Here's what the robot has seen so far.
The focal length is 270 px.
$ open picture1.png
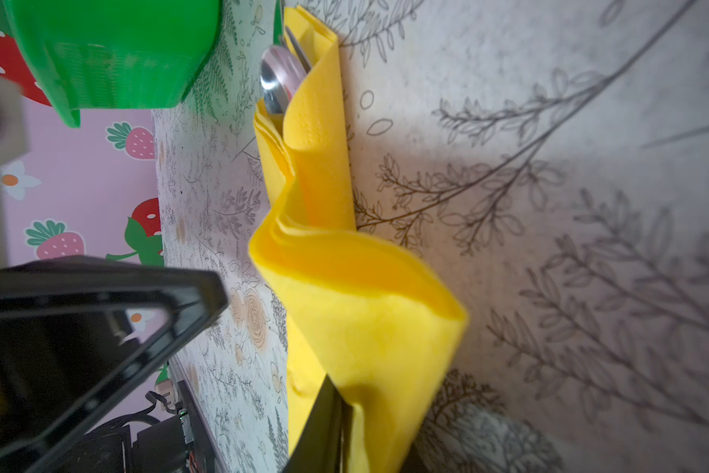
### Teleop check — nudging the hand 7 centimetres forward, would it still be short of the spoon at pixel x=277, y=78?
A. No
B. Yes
A.

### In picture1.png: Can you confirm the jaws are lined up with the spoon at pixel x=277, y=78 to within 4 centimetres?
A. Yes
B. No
B.

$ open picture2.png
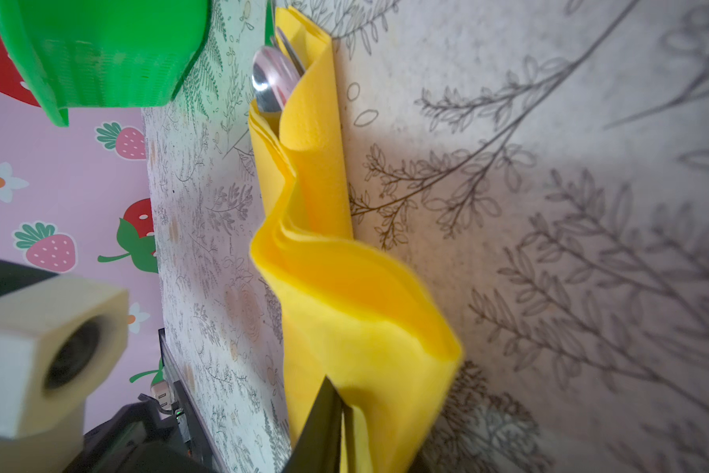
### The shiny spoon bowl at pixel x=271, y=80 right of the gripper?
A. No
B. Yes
A.

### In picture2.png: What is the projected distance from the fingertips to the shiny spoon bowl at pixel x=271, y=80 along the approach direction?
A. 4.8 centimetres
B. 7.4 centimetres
A.

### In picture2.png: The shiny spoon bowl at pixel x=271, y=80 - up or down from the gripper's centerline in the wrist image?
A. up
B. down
A.

